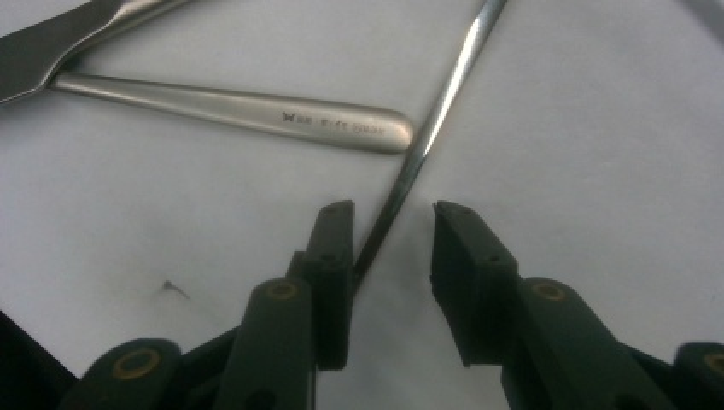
<question>how far away is the thin metal rod at pixel (427, 128) from the camera in this shot
Roughly is fine.</question>
<answer>0.11 m</answer>
<question>How far is the spot at (639, 19) from where the picture was taken? Roughly is fine.</question>
<answer>0.11 m</answer>
<question>Please estimate how far the thin metal rod at pixel (427, 128) lies from the spot at (69, 217). Roughly is fine.</question>
<answer>0.12 m</answer>
<question>Quick check: how far is the spot at (639, 19) from the spot at (256, 231)? Roughly is fine.</question>
<answer>0.13 m</answer>
<question>For the spot at (250, 328) and the spot at (497, 127), which is farther from the camera?</question>
<answer>the spot at (497, 127)</answer>
<question>What distance separates the spot at (205, 356) from the camera? Roughly is fine.</question>
<answer>0.06 m</answer>
